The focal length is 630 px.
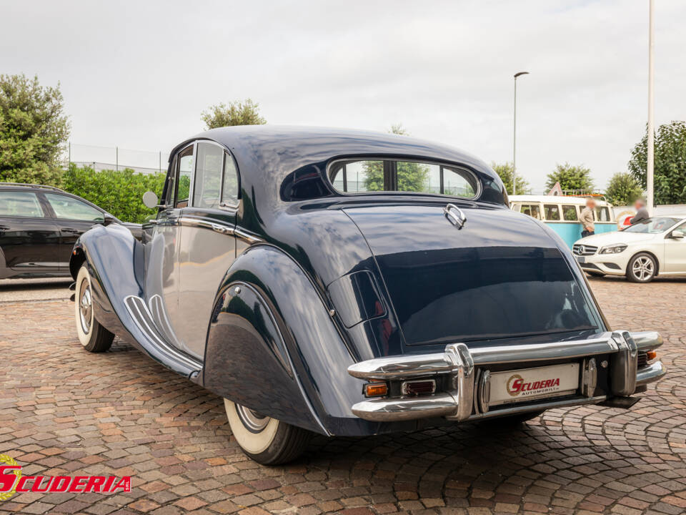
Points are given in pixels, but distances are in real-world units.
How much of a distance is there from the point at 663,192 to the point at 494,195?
33.1 m

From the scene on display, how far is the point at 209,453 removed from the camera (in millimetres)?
3250

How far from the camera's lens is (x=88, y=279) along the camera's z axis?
5227mm

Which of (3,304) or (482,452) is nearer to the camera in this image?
(482,452)

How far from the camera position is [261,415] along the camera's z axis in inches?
121

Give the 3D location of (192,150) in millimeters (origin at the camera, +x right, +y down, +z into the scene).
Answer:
(-1027, -729, 4297)

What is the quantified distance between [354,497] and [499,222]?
1522 millimetres

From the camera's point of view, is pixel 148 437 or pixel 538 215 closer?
pixel 148 437

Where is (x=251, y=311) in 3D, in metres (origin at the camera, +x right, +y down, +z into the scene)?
(-0.42, 0.25, 2.90)

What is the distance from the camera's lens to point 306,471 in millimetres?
3037

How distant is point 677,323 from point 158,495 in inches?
264

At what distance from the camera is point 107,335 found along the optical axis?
17.9 ft

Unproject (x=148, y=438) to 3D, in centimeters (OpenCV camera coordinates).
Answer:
(-107, 100, 346)

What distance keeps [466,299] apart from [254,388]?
1.05m

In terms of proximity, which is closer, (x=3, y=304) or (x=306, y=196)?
(x=306, y=196)

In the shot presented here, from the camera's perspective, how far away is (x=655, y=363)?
309cm

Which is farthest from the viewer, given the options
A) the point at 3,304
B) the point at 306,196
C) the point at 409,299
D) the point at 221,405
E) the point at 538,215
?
the point at 538,215

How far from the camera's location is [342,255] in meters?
2.79

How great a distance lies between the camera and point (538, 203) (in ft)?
67.0

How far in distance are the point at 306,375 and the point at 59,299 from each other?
7703 mm

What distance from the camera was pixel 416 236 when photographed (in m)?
2.95

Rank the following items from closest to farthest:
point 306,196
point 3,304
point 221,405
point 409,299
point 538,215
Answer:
1. point 409,299
2. point 306,196
3. point 221,405
4. point 3,304
5. point 538,215

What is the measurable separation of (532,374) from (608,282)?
1142 centimetres
